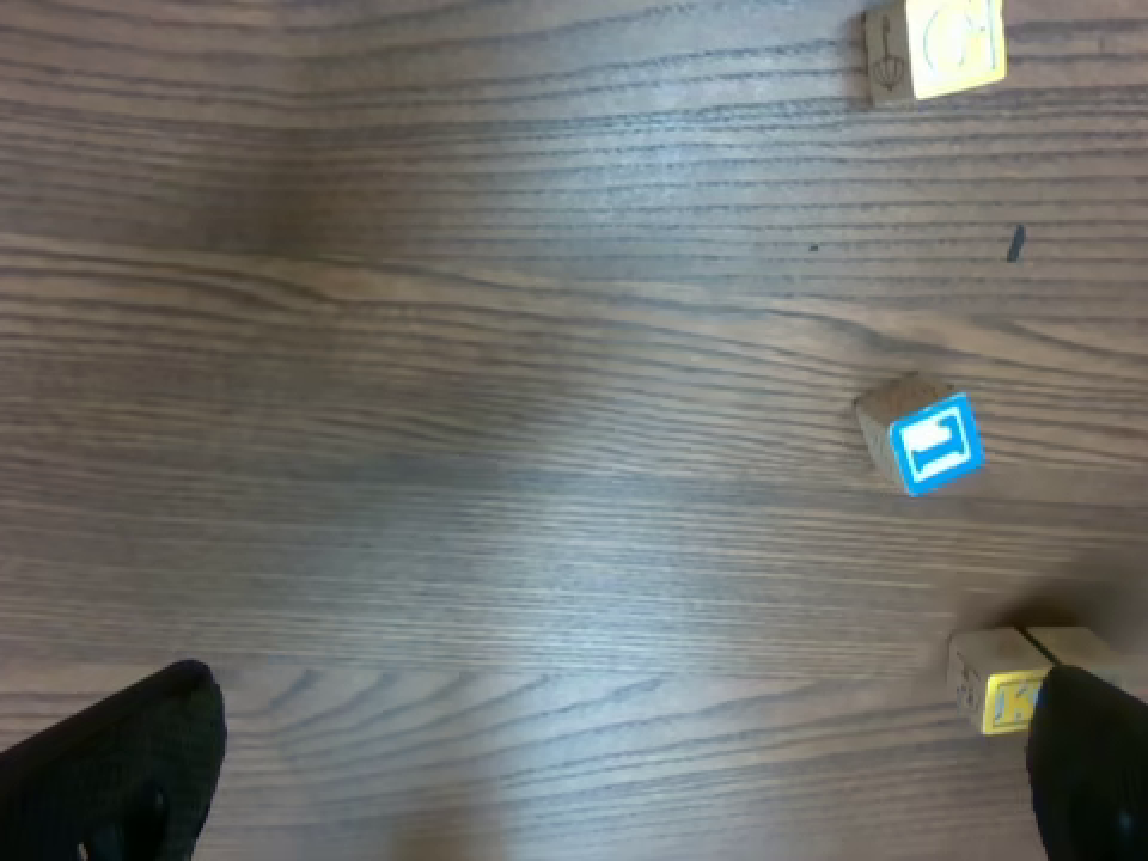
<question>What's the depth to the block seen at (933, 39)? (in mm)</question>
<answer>Roughly 232 millimetres.</answer>
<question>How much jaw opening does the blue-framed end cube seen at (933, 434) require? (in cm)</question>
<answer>The blue-framed end cube seen at (933, 434): about 3.0 centimetres.</answer>
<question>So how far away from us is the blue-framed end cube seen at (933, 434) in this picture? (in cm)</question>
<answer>Its depth is about 27.4 centimetres.</answer>
